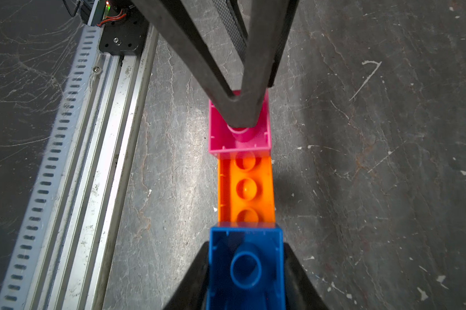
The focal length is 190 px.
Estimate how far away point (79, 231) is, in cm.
24.7
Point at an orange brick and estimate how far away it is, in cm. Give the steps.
Position in the image: (246, 204)
Endpoints: (218, 187), (273, 187)
Size in pixels = 273 - 218 = 55 px
Actual size ≈ 3.1 cm
Distance from the camera = focal length · actual size / size in pixels = 190 · 3.1 / 55 = 10.7 cm
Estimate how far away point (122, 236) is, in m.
0.239
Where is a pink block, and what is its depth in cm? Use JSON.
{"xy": [229, 141], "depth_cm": 10.5}
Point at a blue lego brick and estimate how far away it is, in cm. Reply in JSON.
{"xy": [246, 252], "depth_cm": 7.9}
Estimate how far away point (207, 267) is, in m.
0.076
